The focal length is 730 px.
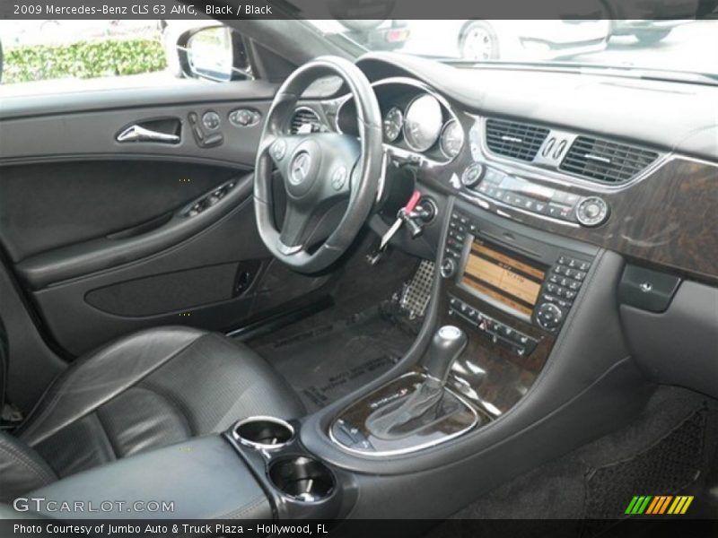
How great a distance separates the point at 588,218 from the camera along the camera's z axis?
1.37 metres

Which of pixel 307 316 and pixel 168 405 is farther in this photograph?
pixel 307 316

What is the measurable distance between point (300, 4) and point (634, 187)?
1.12 meters

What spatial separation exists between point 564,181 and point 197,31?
1364mm

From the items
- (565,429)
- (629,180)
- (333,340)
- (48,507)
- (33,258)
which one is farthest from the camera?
(333,340)

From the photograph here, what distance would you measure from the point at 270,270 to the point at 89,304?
0.57 meters

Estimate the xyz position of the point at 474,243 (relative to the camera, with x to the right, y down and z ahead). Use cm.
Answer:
(26, -6, 162)

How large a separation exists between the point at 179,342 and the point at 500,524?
2.82 ft

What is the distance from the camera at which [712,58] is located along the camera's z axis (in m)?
1.55

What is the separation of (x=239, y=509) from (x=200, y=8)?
1.42m

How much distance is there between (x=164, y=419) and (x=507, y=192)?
884 mm

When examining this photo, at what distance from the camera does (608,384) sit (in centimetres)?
156

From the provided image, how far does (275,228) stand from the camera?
1768 mm

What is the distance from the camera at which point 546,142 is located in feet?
4.91

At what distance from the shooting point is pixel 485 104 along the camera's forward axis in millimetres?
1619

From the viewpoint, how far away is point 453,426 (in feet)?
4.95

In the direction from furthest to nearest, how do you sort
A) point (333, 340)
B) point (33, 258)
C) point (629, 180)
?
point (333, 340)
point (33, 258)
point (629, 180)

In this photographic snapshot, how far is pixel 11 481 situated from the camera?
1088 mm

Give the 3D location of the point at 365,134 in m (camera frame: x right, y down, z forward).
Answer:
(0.01, -0.28, 1.50)

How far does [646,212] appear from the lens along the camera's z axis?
50.8 inches

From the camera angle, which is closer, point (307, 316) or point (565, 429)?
point (565, 429)

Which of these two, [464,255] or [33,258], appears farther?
[33,258]

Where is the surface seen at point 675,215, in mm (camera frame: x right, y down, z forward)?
(544, -92, 1249)
